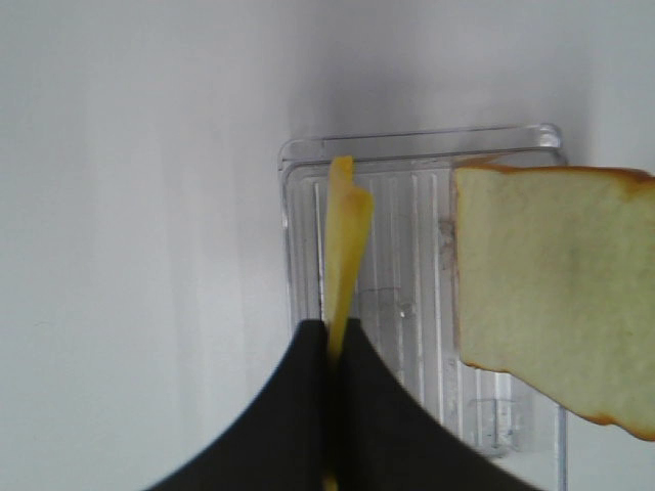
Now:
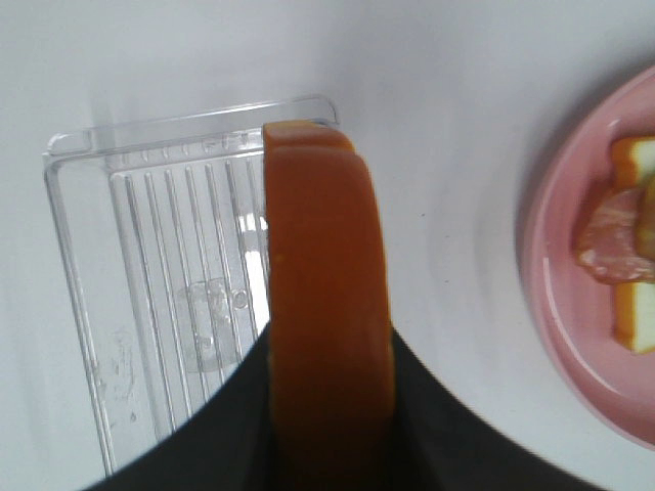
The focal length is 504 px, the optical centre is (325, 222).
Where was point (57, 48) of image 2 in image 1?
[264, 51]
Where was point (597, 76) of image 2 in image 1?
out of view
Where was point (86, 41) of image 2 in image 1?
[293, 47]
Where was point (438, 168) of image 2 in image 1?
hidden
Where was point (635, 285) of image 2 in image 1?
out of view
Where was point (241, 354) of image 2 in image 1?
[402, 364]
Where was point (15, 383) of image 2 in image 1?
[178, 377]
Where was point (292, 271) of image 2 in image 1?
moved
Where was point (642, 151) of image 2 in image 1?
out of view
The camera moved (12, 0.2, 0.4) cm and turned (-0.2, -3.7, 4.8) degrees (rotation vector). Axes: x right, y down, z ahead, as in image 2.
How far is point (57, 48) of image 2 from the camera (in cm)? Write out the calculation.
Same point in image 1: (264, 51)
Lens distortion: small
With the camera's turn undone = (264, 51) rotated by (0.2, 3.7, -4.8) degrees = (283, 54)
Parallax in x = 283 - 57 = 226 px
Pixels from centre = 283 - 325 = -42 px
Depth = (focal length * move right - pixels from centre * move ahead) / parallax = (504 * 12 - (-42) * 0.4) / 226 = (6048 - (-16.8)) / 226 = 6064.8 / 226 = 26.8 cm
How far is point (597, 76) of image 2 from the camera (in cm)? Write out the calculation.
Same point in image 1: out of view, so can't triangulate
Estimated depth: about 27.2 cm
